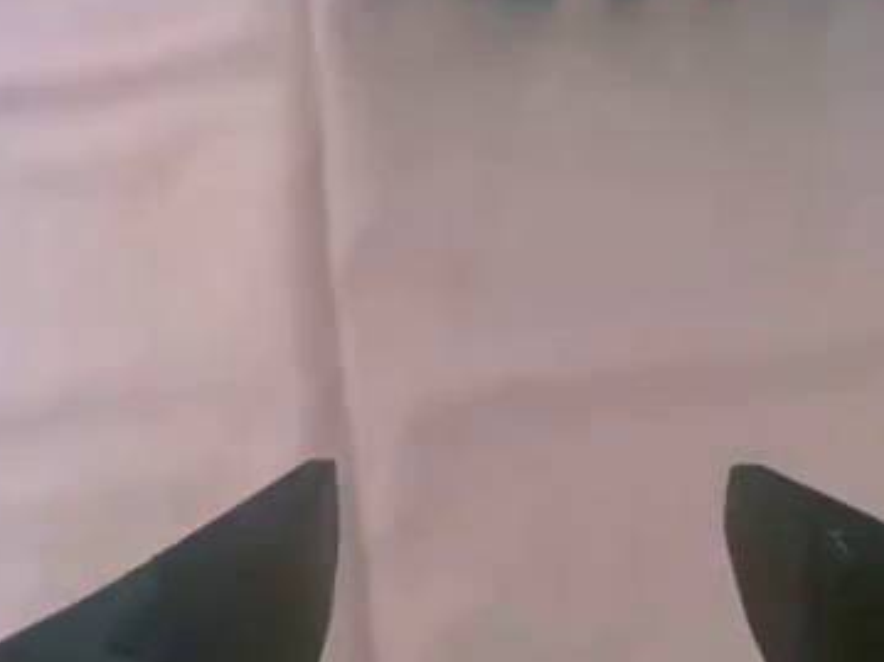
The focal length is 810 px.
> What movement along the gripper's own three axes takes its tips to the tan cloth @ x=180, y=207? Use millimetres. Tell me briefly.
Go 98 millimeters left, 18 millimeters up and 147 millimeters forward.
